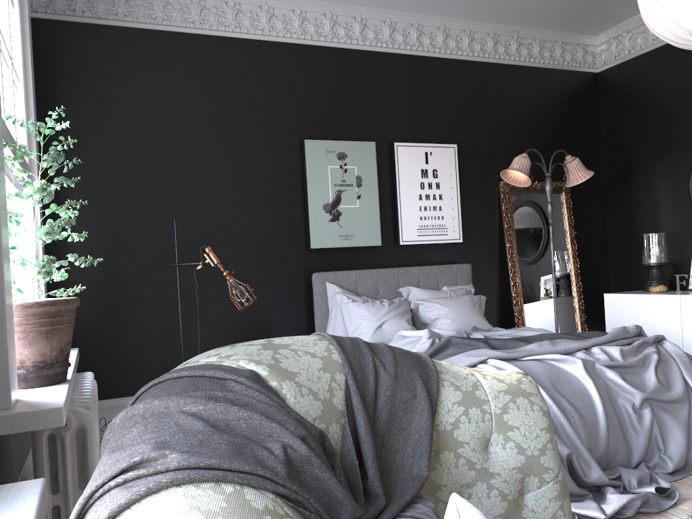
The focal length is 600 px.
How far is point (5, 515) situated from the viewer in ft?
3.41

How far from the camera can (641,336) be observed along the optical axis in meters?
4.52

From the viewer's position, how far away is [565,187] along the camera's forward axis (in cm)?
696

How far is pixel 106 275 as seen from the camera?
510cm

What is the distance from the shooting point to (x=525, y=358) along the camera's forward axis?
12.4ft

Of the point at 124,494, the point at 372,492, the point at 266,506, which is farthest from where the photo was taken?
the point at 372,492

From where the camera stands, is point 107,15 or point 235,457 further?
point 107,15

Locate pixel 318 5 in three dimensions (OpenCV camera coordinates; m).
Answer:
(-0.26, -2.57, 5.79)

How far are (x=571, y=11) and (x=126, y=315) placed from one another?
5452 millimetres

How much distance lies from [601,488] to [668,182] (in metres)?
4.43

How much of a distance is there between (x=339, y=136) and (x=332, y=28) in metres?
1.05

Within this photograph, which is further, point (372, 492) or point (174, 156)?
point (174, 156)

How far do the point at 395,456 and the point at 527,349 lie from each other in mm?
2762

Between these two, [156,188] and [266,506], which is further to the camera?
[156,188]

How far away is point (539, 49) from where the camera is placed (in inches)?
270

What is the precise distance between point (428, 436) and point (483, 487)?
0.88 feet

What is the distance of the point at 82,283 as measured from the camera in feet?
16.5

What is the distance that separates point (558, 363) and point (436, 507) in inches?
95.5

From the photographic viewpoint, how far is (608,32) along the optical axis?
6.97 m

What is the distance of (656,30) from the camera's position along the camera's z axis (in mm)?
2888

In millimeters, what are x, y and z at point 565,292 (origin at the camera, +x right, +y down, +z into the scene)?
(2516, 238, 6854)

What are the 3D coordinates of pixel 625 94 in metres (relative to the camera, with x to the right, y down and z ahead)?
(3.23, -2.05, 6.93)

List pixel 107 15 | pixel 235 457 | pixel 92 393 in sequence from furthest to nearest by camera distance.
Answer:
pixel 107 15
pixel 92 393
pixel 235 457
